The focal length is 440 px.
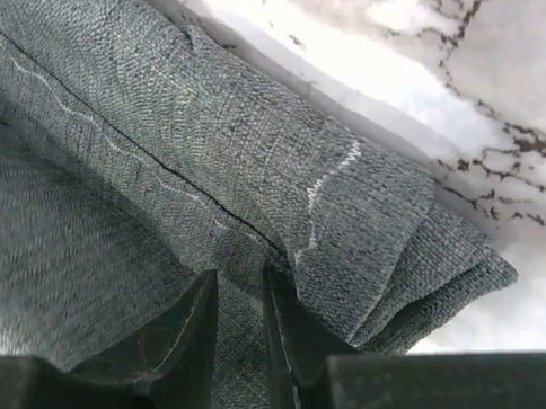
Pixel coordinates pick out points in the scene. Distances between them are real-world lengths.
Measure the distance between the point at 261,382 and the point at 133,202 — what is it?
7.2 centimetres

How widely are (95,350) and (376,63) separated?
0.355 feet

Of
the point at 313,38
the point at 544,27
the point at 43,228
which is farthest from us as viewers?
the point at 43,228

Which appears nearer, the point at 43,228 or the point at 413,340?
the point at 413,340

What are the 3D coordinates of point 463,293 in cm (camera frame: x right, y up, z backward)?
(4.2, -2.0, -9.8)

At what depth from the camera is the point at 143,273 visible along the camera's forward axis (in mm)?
145

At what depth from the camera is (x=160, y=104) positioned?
116 millimetres

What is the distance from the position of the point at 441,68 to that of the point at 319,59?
26mm

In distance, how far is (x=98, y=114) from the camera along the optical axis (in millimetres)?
138

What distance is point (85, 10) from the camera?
0.115m

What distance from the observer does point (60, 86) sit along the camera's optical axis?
0.140 metres

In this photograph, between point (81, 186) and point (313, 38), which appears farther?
point (81, 186)

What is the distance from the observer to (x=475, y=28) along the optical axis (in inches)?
3.16

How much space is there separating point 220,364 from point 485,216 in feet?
0.273

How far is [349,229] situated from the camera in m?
0.095

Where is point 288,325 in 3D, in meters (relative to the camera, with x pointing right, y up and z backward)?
(0.003, -0.026, -0.095)

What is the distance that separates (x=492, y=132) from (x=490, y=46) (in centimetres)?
1.7

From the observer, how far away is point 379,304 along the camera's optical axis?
0.336 ft

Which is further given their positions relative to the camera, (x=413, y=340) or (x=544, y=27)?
(x=413, y=340)

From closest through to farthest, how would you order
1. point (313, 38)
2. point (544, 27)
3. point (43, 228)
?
1. point (544, 27)
2. point (313, 38)
3. point (43, 228)

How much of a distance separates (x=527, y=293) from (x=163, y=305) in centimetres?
10.4

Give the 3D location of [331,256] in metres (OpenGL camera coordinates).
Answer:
(0.013, -0.012, -0.100)

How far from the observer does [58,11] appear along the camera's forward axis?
0.119 meters
